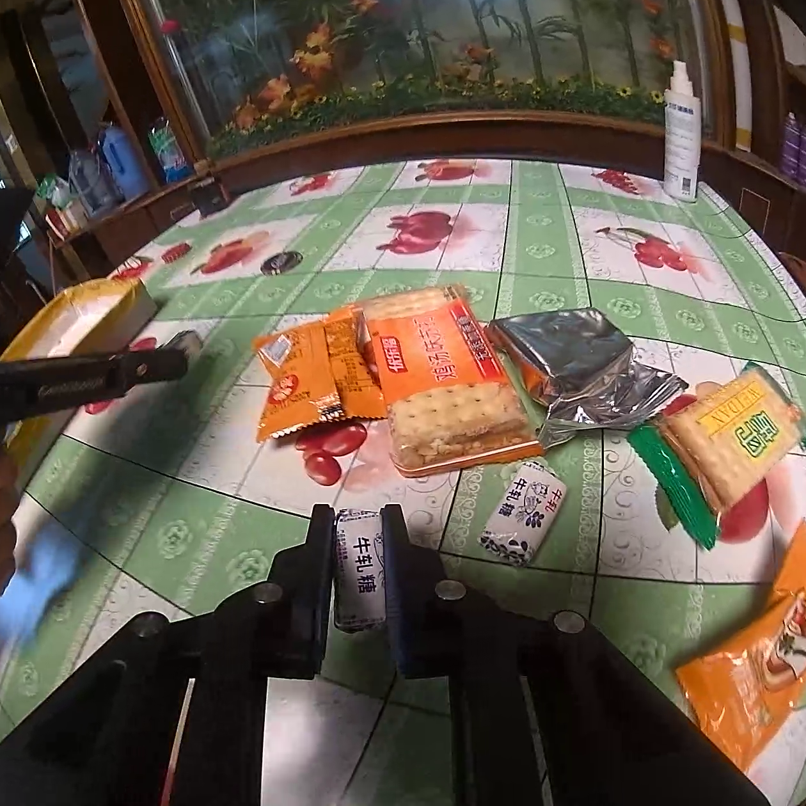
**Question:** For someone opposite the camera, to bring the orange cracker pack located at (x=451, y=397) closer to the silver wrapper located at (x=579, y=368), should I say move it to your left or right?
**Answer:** left

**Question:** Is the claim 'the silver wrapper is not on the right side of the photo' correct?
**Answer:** no

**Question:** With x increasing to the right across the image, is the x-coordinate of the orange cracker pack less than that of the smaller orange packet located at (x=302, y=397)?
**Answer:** no

